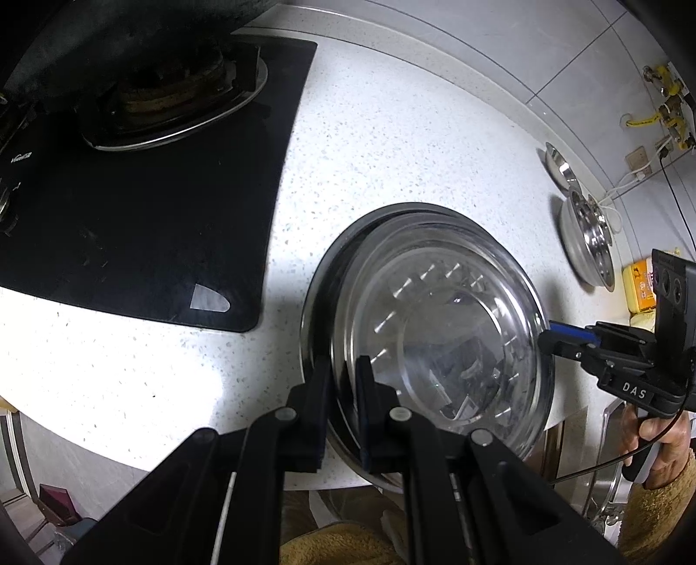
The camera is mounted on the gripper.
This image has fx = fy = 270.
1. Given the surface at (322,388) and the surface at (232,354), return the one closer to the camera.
surface at (322,388)
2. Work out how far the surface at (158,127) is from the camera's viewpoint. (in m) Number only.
0.145
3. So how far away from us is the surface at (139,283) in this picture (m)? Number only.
0.125
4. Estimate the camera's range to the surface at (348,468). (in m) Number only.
0.138
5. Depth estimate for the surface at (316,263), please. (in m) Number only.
0.168
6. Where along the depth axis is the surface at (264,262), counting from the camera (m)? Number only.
0.154
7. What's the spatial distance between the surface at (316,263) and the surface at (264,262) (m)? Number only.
0.033
